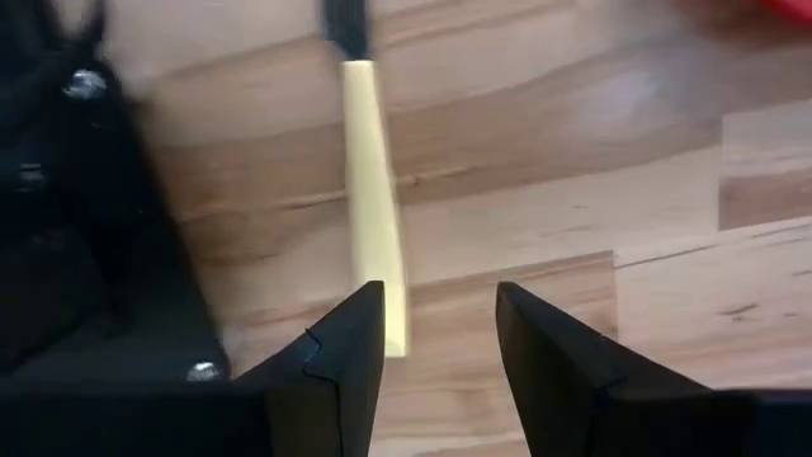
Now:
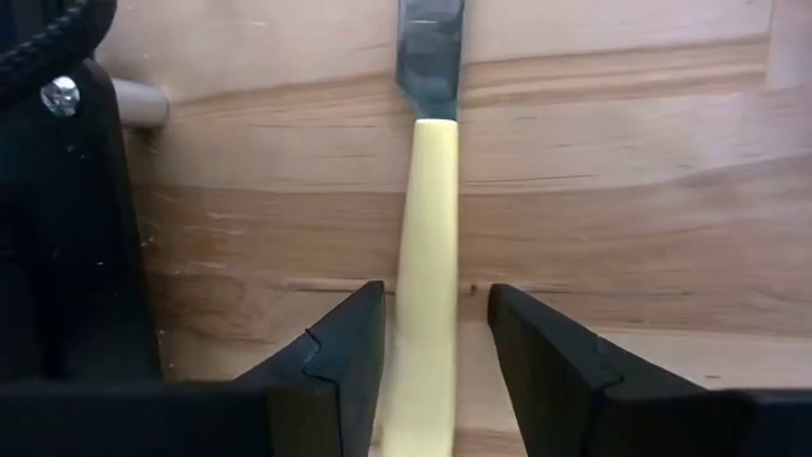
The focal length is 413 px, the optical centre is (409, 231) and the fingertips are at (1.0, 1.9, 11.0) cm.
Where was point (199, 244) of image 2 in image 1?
[203, 191]
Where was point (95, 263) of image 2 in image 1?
[134, 213]
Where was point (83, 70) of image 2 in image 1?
[93, 62]
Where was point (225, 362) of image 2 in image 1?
[245, 281]
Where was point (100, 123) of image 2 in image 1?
[115, 104]
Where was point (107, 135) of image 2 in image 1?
[123, 112]
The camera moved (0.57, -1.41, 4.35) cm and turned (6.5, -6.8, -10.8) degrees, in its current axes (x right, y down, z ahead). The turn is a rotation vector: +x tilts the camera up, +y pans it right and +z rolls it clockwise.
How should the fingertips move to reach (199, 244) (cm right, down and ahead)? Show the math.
In image 1: (203, 191)
Lens distortion: small
With the camera's turn undone = (203, 191) rotated by (-6.5, 6.8, 10.8) degrees = (268, 207)
Parallax in x = 268 - 199 = 69 px
Pixels from centre = 268 - 409 = -141 px
Depth = (focal length * move right - pixels from centre * move ahead) / parallax = (413 * 0.57 - (-141) * 4.35) / 69 = (235.41 - (-613.35)) / 69 = 848.76 / 69 = 12.3 cm
Right of the camera = (x - centre x) * depth / focal length = (199 - 409) * 12.3 / 413 = -6.3 cm
Down from the camera = (y - centre y) * depth / focal length = (244 - 231) * 12.3 / 413 = 0.4 cm
Offset = (right, down, depth) - fingertips = (-6.3, 0.4, 12.3) - (1.0, 1.9, 11.0) = (-7.3, -1.5, 1.3) cm
Between the fingers? no
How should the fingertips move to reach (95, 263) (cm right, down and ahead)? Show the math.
In image 1: (134, 213)
Lens distortion: small
With the camera's turn undone = (134, 213) rotated by (-6.5, 6.8, 10.8) degrees = (204, 216)
Parallax in x = 204 - 95 = 109 px
Pixels from centre = 204 - 409 = -205 px
Depth = (focal length * move right - pixels from centre * move ahead) / parallax = (413 * 0.57 - (-205) * 4.35) / 109 = (235.41 - (-891.75)) / 109 = 1127.16 / 109 = 10.3 cm
Right of the camera = (x - centre x) * depth / focal length = (95 - 409) * 10.3 / 413 = -7.8 cm
Down from the camera = (y - centre y) * depth / focal length = (263 - 231) * 10.3 / 413 = 0.8 cm
Offset = (right, down, depth) - fingertips = (-7.8, 0.8, 10.3) - (1.0, 1.9, 11.0) = (-8.8, -1.1, -0.7) cm
Between the fingers? no
